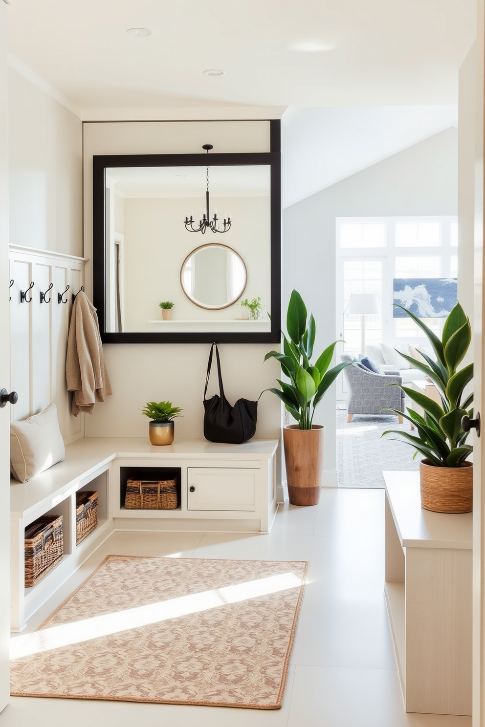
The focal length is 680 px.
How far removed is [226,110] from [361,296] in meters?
5.06

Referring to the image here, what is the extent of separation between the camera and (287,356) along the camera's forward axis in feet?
13.4

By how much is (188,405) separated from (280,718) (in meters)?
2.48

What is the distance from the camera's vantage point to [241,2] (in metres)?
2.72

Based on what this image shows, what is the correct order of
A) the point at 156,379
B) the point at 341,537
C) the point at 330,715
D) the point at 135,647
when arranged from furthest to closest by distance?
1. the point at 156,379
2. the point at 341,537
3. the point at 135,647
4. the point at 330,715

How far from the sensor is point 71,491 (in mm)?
3084

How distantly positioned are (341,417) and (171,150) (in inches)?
201

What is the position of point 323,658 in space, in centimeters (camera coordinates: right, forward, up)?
(28, 234, -101)

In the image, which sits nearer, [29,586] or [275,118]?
[29,586]

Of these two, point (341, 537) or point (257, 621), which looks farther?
point (341, 537)

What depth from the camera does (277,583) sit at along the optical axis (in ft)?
9.86

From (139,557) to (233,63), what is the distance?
2.50 meters

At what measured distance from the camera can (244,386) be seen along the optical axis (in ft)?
14.0

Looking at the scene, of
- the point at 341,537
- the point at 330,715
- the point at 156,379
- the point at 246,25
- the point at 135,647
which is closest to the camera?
the point at 330,715

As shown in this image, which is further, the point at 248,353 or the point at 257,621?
the point at 248,353

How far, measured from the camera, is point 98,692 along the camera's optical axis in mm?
2113

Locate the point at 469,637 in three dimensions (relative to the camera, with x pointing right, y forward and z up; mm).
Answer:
(648, 1950, -784)

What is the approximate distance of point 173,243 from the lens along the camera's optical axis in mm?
4219

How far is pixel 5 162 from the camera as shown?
2.03m

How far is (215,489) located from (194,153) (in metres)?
2.03

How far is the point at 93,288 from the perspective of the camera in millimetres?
4301

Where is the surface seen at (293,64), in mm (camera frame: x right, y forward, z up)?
(257, 3428, 1503)

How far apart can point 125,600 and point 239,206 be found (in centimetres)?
242
